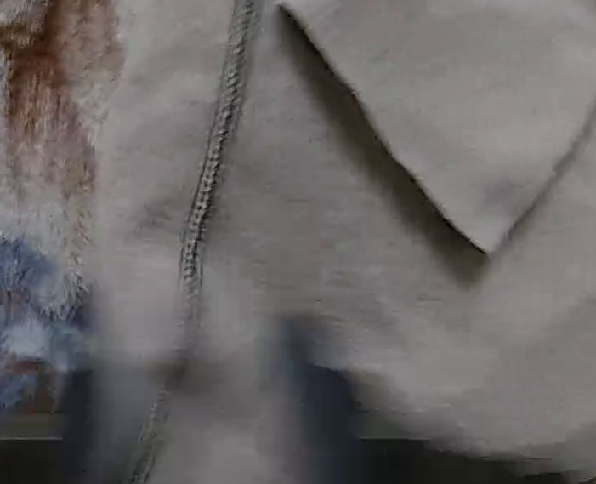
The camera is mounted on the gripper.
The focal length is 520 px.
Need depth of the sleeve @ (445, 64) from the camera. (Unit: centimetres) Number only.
12.5

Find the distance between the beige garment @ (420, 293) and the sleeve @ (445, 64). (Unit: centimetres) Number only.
5.8

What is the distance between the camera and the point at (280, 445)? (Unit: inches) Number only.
4.3

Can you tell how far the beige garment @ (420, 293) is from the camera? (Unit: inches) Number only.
5.0

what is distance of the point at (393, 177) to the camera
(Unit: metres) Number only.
0.123

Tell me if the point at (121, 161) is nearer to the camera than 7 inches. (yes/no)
yes

